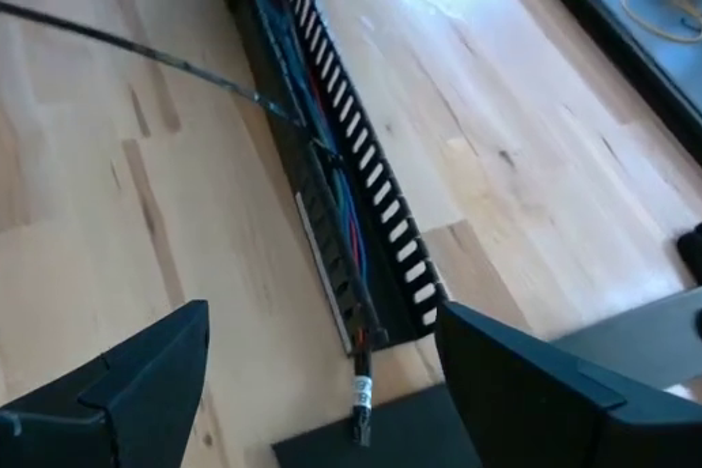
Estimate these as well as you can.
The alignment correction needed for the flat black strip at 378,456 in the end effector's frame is 3.7 cm right and 12.5 cm down.
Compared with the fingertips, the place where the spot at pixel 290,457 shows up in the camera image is lower.
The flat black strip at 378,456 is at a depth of 22.7 cm.
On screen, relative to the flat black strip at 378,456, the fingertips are higher.
